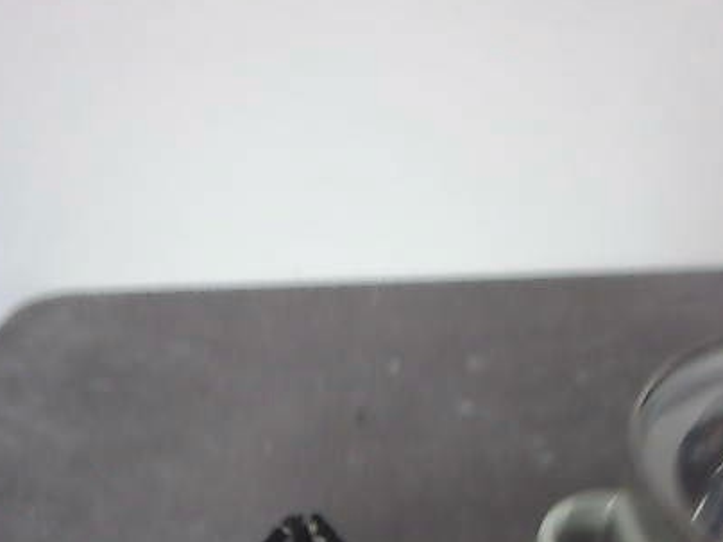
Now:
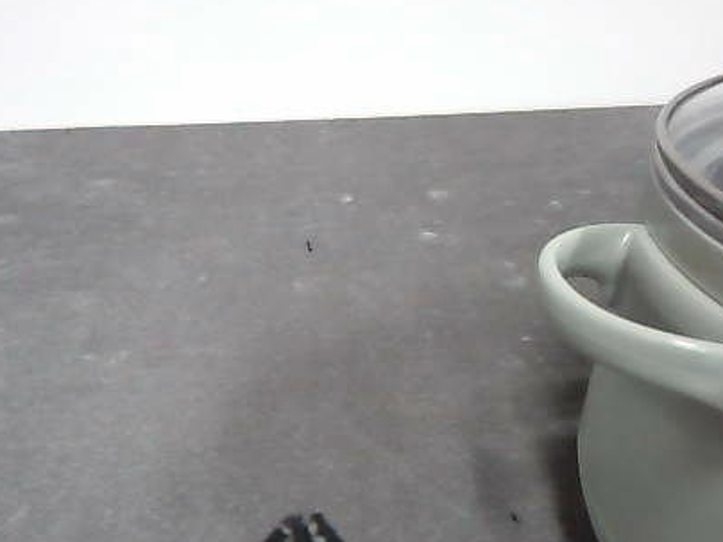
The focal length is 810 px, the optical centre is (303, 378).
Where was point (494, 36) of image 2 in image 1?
[528, 212]
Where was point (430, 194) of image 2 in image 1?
[469, 363]
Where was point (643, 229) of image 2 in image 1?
[625, 494]
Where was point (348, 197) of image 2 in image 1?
[395, 366]
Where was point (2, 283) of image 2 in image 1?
[98, 450]
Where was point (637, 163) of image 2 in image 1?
[659, 335]
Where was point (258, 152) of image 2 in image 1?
[316, 316]
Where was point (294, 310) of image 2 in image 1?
[348, 484]
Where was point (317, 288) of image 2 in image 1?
[368, 462]
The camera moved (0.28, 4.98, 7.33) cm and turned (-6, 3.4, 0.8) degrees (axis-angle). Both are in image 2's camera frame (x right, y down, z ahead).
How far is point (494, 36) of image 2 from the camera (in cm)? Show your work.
Same point in image 1: (528, 212)
Lens distortion: small
Corrected for the turn = (528, 212) rotated by (6, -3.4, -0.8) degrees = (479, 122)
Shift in y = 122 - 36 = 86 px
Pixels from centre = 122 - 378 = -256 px
Depth = (focal length · move down - pixels from centre · move ahead) / shift = (810 · 4.98 - (-256) · 7.33) / 86 = (4033.8 - (-1876.48)) / 86 = 5910.28 / 86 = 68.7 cm
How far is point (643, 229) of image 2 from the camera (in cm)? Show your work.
Same point in image 1: (625, 494)
Lens distortion: small
Corrected for the turn = (625, 494) rotated by (6, -3.4, -0.8) degrees = (569, 403)
Shift in y = 403 - 229 = 174 px
Pixels from centre = 403 - 378 = 25 px
Depth = (focal length · move down - pixels from centre · move ahead) / shift = (810 · 4.98 - 25 · 7.33) / 174 = (4033.8 - 183.25) / 174 = 3850.55 / 174 = 22.1 cm
